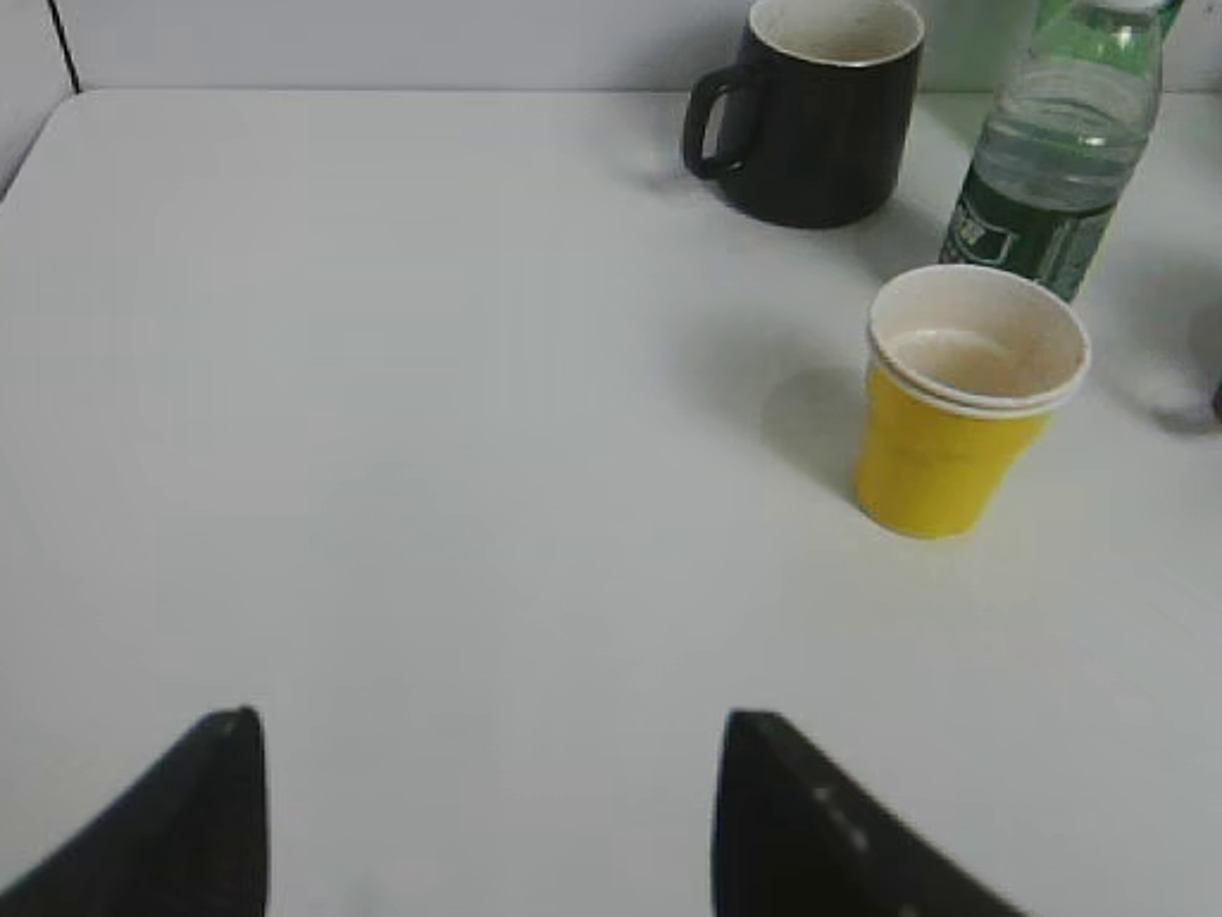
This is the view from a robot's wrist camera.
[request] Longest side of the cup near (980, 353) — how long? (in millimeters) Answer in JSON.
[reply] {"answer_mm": 97}
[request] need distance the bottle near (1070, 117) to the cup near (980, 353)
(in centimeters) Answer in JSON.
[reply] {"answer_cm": 10.4}
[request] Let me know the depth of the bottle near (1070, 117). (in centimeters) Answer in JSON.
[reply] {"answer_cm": 44.8}
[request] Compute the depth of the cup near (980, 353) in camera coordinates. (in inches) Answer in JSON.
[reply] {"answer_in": 16.8}
